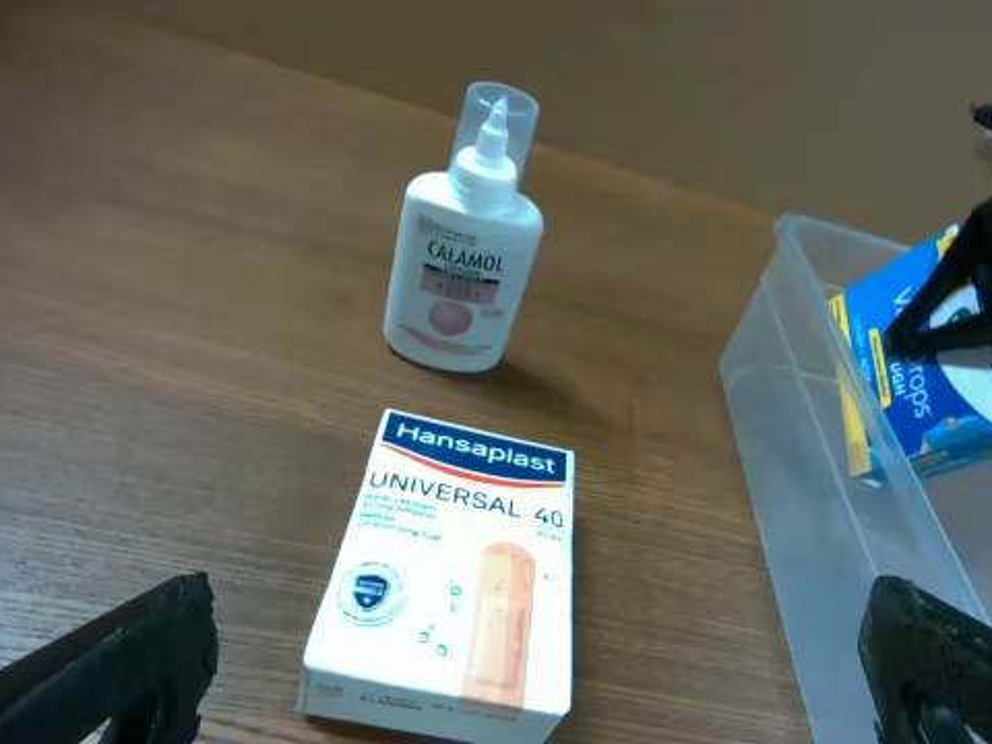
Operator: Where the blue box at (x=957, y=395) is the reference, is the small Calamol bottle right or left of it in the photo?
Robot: Left
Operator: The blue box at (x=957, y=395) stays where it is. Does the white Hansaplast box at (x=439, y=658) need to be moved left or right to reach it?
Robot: Right
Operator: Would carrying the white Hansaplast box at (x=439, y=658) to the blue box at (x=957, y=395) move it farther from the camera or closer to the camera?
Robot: Farther
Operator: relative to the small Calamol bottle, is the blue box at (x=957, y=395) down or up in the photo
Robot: Down
